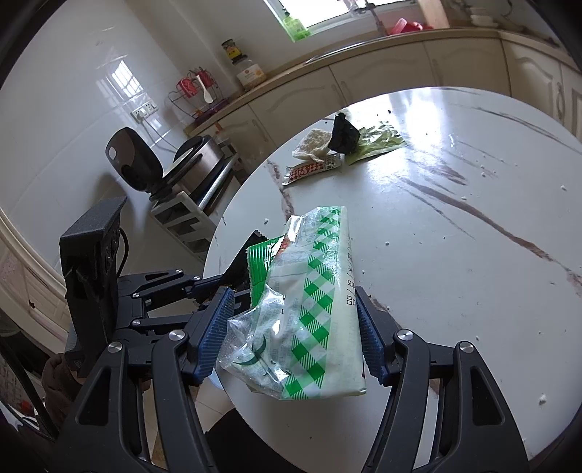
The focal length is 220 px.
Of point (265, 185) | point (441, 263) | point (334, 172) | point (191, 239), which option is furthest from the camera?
point (191, 239)

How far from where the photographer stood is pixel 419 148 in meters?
0.203

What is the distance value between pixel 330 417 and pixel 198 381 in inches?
3.40

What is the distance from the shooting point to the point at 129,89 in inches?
29.23

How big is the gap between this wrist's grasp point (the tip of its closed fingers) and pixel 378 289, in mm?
59

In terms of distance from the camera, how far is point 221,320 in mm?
98

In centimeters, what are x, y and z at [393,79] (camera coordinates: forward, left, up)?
(65.2, -40.9, 60.6)

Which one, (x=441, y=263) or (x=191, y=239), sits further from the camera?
(x=191, y=239)

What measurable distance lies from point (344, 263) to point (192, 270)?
1.035 m

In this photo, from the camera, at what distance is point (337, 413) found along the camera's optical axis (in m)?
0.097

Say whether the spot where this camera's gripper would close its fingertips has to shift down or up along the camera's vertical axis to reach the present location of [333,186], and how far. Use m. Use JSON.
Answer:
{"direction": "up", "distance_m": 0.088}

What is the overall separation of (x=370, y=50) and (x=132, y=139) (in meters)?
0.898

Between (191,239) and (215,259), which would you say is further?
(191,239)

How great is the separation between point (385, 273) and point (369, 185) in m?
0.100

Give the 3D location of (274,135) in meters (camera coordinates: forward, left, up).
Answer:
(0.990, 0.067, 0.468)

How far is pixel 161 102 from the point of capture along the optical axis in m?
0.923

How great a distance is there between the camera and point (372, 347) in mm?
77

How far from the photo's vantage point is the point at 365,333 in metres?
0.086

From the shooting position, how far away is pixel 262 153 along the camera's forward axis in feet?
3.559

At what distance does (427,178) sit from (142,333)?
256mm

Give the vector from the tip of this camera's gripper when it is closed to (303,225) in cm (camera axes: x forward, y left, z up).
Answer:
(1.9, -0.9, 4.2)

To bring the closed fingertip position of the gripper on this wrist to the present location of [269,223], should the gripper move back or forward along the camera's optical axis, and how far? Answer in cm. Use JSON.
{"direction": "forward", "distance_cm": 11.8}

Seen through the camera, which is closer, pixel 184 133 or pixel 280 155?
pixel 280 155

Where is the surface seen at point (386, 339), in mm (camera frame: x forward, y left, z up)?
(73, -37, -40)

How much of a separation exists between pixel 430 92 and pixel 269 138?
2.736 ft

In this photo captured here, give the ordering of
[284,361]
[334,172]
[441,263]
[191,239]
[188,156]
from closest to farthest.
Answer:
[284,361] → [441,263] → [334,172] → [188,156] → [191,239]

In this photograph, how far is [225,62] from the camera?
106.7 centimetres
